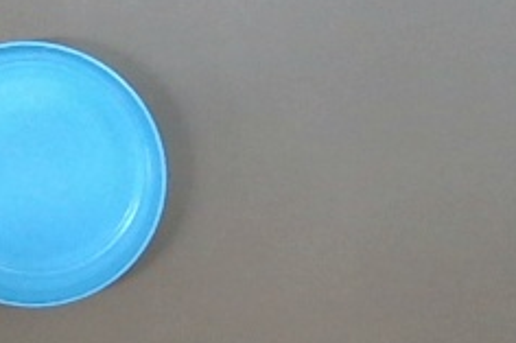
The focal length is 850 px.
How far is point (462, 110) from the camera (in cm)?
62.5
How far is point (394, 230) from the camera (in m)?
0.641
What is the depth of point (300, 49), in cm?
61.9
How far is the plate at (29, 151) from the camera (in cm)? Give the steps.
Physical size ≈ 19.7 cm
Edges: (29, 42), (29, 304)
Size in the image = 304 - 42 = 262 px
Depth = focal length × physical size / size in the image = 850 × 19.7 / 262 = 63.9 cm
